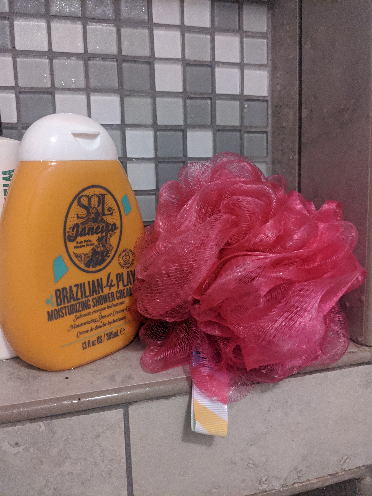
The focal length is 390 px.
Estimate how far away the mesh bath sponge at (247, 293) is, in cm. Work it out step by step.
Edge pixels: (225, 152), (225, 403)
Physical size ~ 15.6 cm
Size in the image = 403 - 152 = 251 px
Depth = focal length * physical size / size in the image = 390 * 15.6 / 251 = 24.2 cm
